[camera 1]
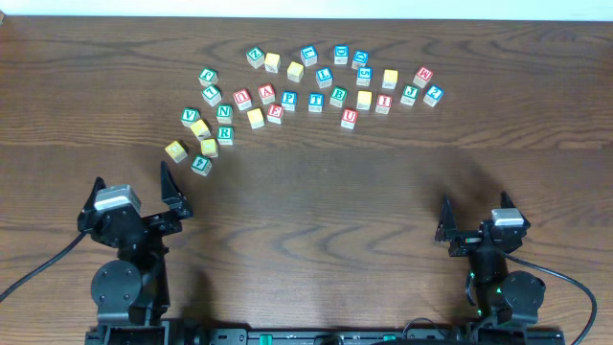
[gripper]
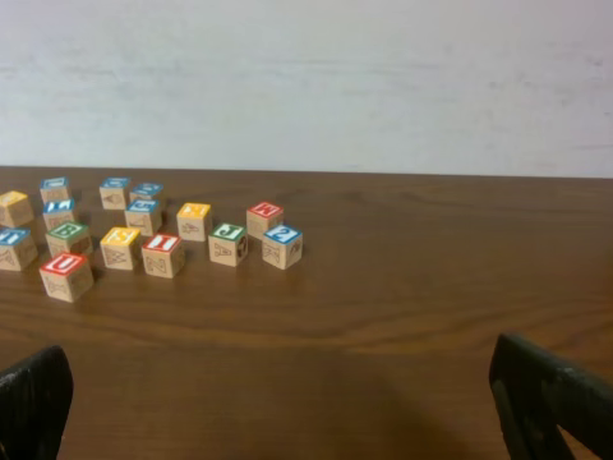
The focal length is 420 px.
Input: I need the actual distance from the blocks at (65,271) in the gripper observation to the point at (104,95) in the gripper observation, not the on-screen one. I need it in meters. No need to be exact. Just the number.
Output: 0.32
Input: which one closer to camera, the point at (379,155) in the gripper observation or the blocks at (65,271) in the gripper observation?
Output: blocks at (65,271) in the gripper observation
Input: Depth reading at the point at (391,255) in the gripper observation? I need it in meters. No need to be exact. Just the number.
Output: 0.44
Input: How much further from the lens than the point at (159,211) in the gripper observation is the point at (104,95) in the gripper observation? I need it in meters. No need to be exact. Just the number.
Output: 0.10
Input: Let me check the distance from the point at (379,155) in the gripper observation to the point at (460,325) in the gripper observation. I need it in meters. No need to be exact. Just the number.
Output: 0.32
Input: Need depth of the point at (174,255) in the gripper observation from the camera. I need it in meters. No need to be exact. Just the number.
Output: 0.38
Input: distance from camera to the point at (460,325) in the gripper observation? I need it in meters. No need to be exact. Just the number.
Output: 0.36
